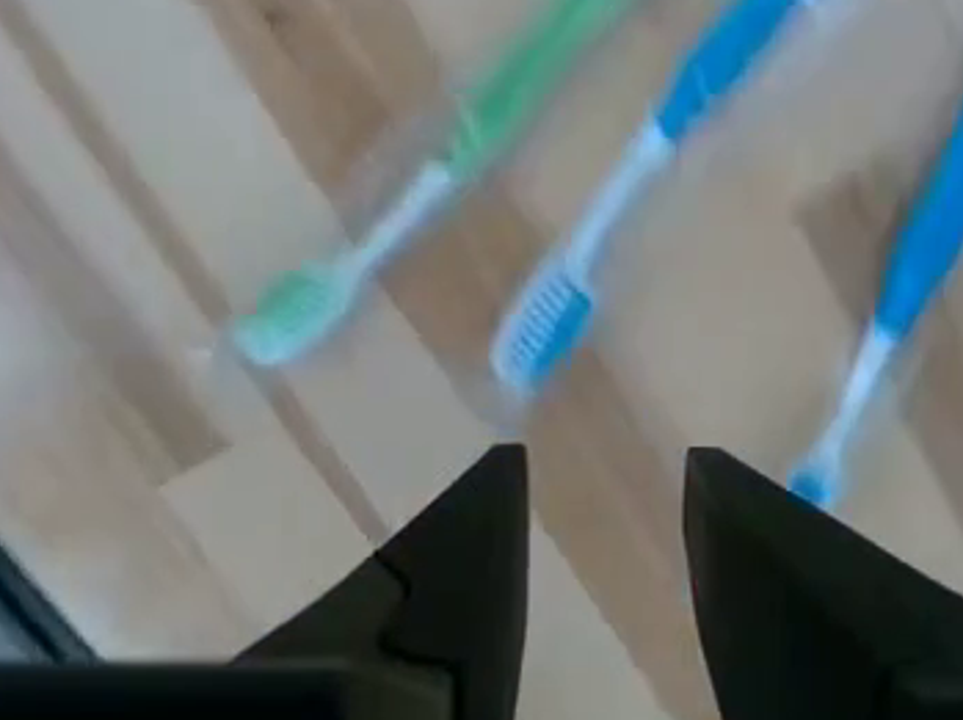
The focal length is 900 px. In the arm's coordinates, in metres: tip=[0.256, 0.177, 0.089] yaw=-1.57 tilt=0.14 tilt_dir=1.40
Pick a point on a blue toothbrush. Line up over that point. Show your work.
Blue toothbrush: pixel (550, 315)
Where the gripper would land: (632, 268)
Offset right in the image ~ -0.017 m
Offset up in the image ~ -0.008 m
Image right, in the arm's axes = (cos(yaw), sin(yaw)) = (cos(-1.57), sin(-1.57)) = (0.001, -1.000)
Image up, in the arm's axes = (-sin(yaw), cos(yaw)) = (1.000, 0.001)
Move = offset right * image right + offset up * image up = -0.017 * (0.001, -1.000) + (-0.008) * (1.000, 0.001) = (-0.008, 0.017) m
New position = tip + move = (0.256, 0.177) + (-0.008, 0.017) = (0.248, 0.194) m
Distance to move = sqrt((-0.008)**2 + 0.017**2) = 0.019 m
Lined up already (within 0.02 m)? 0.019 < 0.02, so yes
